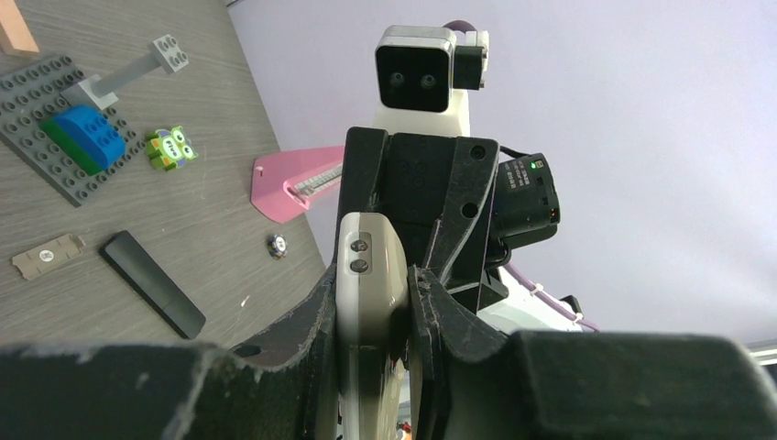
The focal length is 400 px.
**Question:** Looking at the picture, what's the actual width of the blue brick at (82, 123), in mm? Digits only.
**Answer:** 37

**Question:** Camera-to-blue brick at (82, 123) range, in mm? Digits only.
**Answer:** 391

